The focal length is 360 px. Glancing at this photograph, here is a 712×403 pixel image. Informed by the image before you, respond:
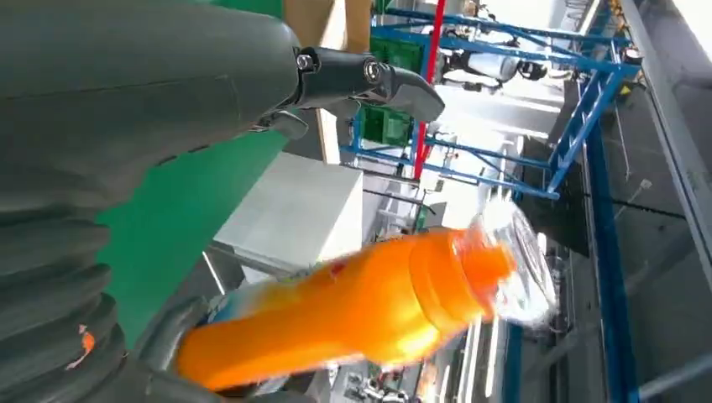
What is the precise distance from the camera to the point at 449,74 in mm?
3609

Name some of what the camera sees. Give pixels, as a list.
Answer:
- bottle (370, 306)
